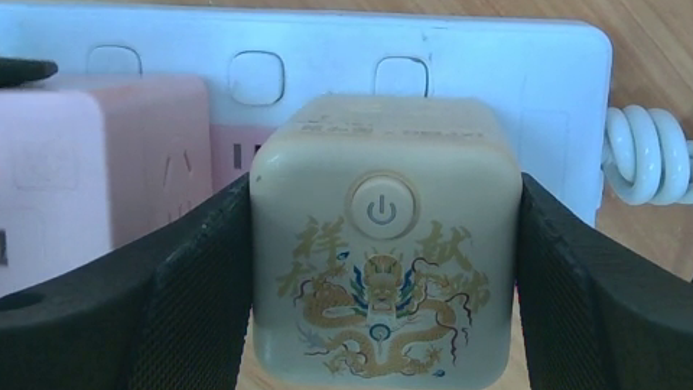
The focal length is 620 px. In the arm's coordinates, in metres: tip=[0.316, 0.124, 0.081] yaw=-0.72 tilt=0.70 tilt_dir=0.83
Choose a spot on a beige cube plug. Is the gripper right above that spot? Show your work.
Beige cube plug: pixel (384, 174)
Where the gripper would land: (387, 186)
Error right in the picture ≈ 0.000 m
Error up in the picture ≈ 0.011 m
Picture right, in the arm's axes = (cos(yaw), sin(yaw)) = (cos(-0.72), sin(-0.72)) = (0.752, -0.659)
Picture up, in the arm's axes = (-sin(yaw), cos(yaw)) = (0.659, 0.752)
Move = error right · picture right + error up · picture up = 0.000 · (0.752, -0.659) + 0.011 · (0.659, 0.752) = (0.007, 0.008) m
Target = tip + move = (0.316, 0.124) + (0.007, 0.008) = (0.323, 0.132) m
Distance to move = √(0.007² + 0.008²) = 0.011 m
Lined up (within 0.02 m)? 0.011 < 0.02, so yes
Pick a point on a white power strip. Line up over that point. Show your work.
White power strip: pixel (275, 58)
Where the gripper would land: (387, 186)
Error right in the picture ≈ -0.032 m
Error up in the picture ≈ 0.028 m
Picture right, in the arm's axes = (cos(yaw), sin(yaw)) = (cos(-0.72), sin(-0.72)) = (0.752, -0.659)
Picture up, in the arm's axes = (-sin(yaw), cos(yaw)) = (0.659, 0.752)
Move = error right · picture right + error up · picture up = -0.032 · (0.752, -0.659) + 0.028 · (0.659, 0.752) = (-0.006, 0.042) m
Target = tip + move = (0.316, 0.124) + (-0.006, 0.042) = (0.310, 0.166) m
Distance to move = √((-0.006)² + 0.042²) = 0.042 m
Lined up already (within 0.02 m)? 0.042 ≥ 0.02, so no
